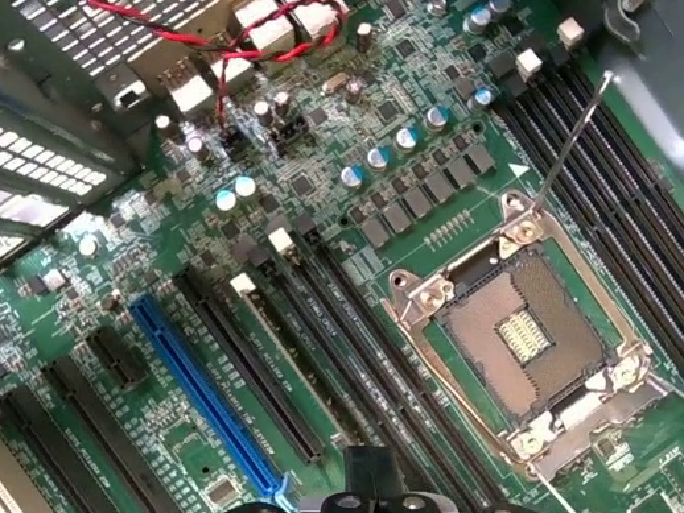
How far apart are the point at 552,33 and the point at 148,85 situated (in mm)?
163

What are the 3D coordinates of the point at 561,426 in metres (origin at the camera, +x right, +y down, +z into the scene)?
(0.087, 0.068, 0.206)

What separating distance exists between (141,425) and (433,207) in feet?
0.48

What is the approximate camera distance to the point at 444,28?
21.5 centimetres

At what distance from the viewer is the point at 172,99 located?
200mm

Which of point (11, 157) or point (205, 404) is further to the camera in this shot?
point (205, 404)

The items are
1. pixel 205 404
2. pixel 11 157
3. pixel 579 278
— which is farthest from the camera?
pixel 579 278

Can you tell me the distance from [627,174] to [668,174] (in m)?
0.02

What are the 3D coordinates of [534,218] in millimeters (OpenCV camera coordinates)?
(76, -15, 208)

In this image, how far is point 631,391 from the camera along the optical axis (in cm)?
20.4

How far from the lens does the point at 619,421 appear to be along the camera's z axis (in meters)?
0.20

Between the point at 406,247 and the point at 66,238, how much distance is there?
13.6cm

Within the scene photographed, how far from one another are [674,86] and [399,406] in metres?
0.16

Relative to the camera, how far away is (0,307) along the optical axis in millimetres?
201

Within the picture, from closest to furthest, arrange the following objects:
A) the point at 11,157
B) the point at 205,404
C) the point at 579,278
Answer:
the point at 11,157
the point at 205,404
the point at 579,278

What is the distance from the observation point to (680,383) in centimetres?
21.4

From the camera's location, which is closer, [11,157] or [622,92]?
[11,157]

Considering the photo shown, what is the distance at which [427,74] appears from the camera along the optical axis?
21.4 cm

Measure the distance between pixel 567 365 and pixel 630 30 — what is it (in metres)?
0.13

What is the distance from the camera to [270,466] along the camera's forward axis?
0.654 ft

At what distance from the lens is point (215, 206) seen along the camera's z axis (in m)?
0.21

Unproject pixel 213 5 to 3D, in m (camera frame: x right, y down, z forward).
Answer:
(-0.043, -0.084, 0.175)
